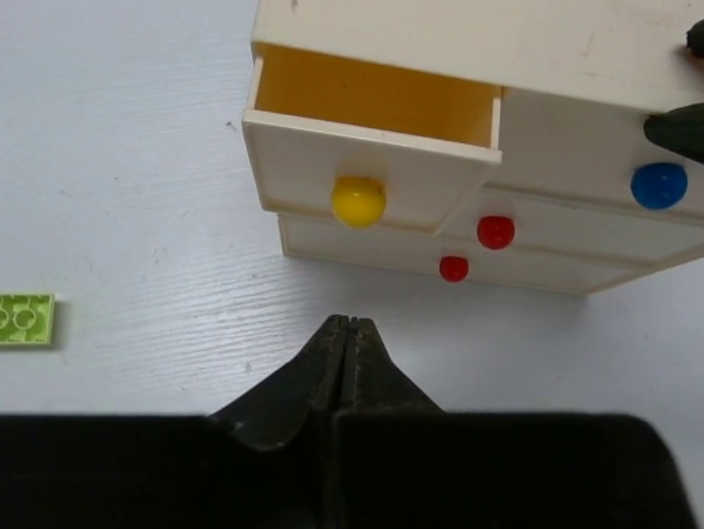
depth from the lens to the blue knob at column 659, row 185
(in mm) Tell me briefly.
191mm or so.
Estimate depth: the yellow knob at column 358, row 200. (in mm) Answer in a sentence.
That's 183mm.
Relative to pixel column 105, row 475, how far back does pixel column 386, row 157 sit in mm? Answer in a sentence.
Depth difference is 133mm.
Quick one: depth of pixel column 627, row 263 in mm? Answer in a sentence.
It's 307mm away.
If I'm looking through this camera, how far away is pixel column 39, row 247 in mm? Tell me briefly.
Roughly 372mm from the viewpoint.
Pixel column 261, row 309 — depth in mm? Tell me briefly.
Somewhere near 375mm.
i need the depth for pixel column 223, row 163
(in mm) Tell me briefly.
About 397mm from the camera.
